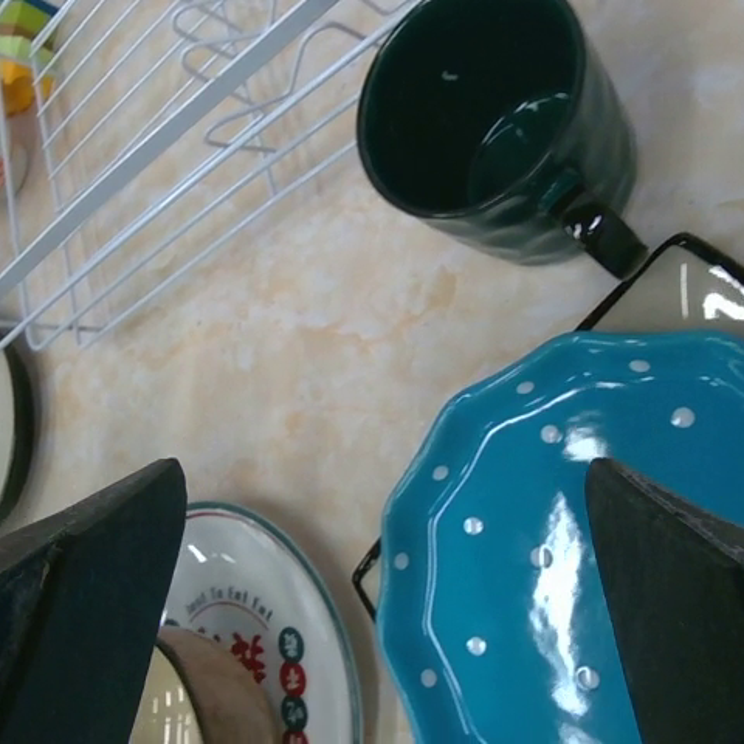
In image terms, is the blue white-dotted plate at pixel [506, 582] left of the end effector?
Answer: No
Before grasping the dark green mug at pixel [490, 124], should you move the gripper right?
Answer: Yes
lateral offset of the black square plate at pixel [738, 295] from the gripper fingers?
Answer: Right 122 millimeters
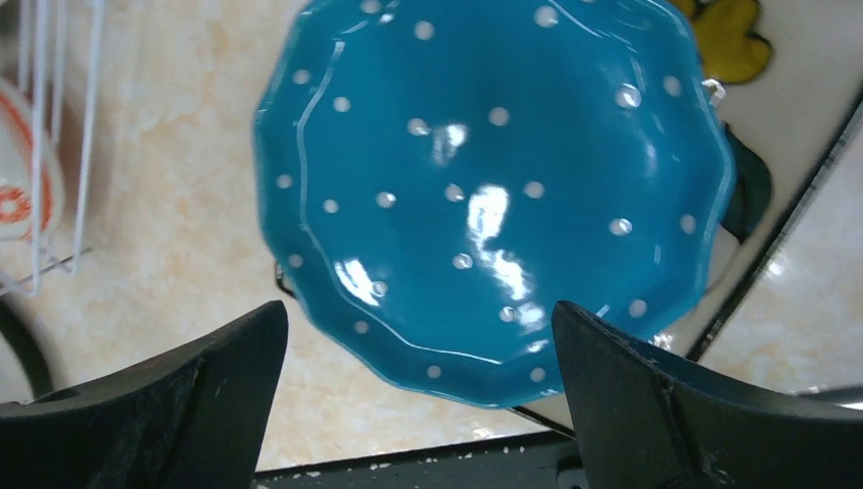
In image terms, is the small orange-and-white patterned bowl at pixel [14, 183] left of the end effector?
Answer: Yes
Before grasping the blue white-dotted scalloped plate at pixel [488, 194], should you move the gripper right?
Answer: Yes
